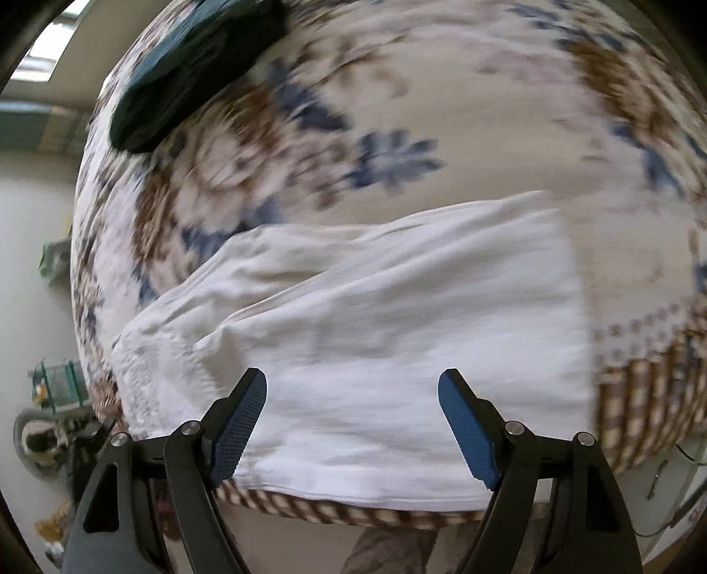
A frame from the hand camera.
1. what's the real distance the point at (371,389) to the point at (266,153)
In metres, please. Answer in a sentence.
The real-world distance between the point at (371,389) and the point at (266,153) is approximately 0.236 metres.
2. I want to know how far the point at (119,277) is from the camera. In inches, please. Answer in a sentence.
The point at (119,277) sits 15.5 inches from the camera.
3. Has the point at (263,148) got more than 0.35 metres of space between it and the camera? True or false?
false
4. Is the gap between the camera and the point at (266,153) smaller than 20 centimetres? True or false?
false
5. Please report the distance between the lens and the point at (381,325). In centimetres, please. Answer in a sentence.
The point at (381,325) lies at roughly 18.1 centimetres from the camera.
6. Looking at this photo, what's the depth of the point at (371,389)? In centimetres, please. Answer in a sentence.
The point at (371,389) has a depth from the camera of 18.6 centimetres.
